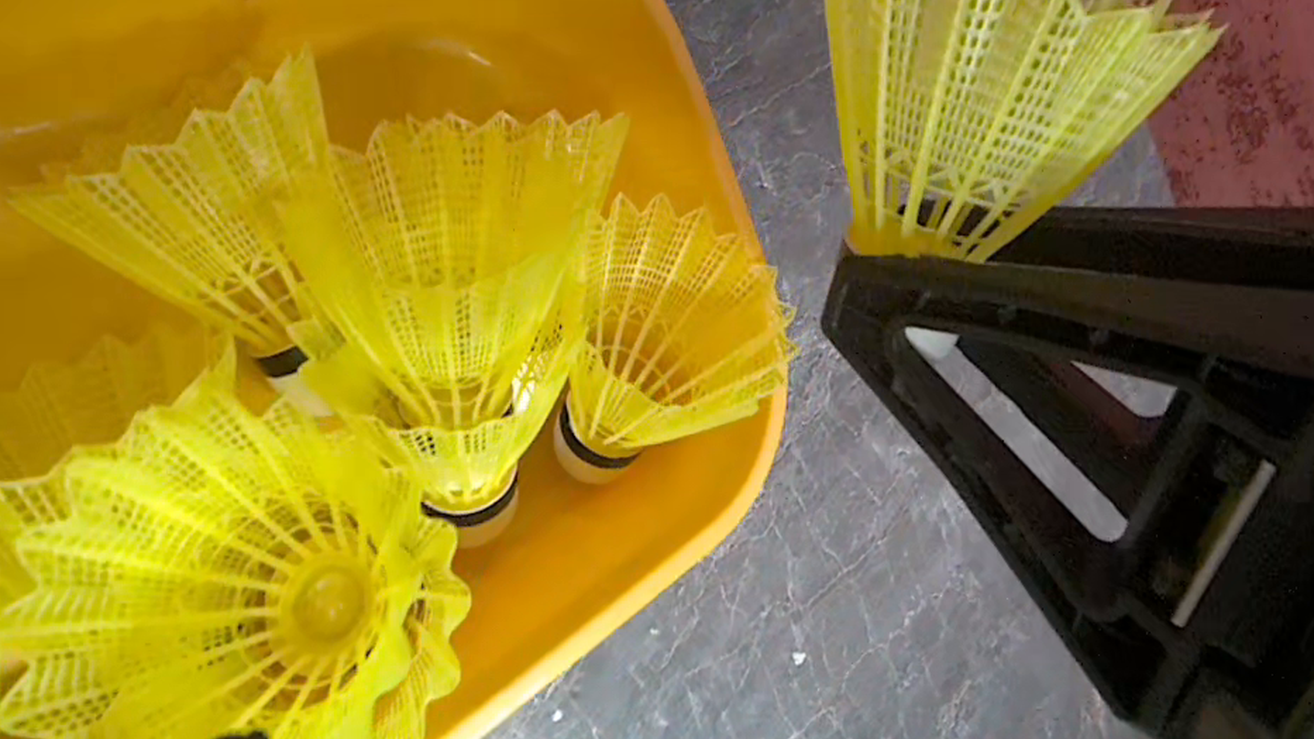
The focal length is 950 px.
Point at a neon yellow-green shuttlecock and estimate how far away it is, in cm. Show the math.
Location: (1007, 62)
Endpoints: (833, 74), (1165, 96)
Size in the image = √((1165 - 833)² + (96 - 74)²) = 333 px
Physical size ≈ 5.1 cm
Depth = focal length · physical size / size in the image = 950 · 5.1 / 333 = 14.5 cm
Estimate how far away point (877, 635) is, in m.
0.361
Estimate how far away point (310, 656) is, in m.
0.183
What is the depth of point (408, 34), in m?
0.270
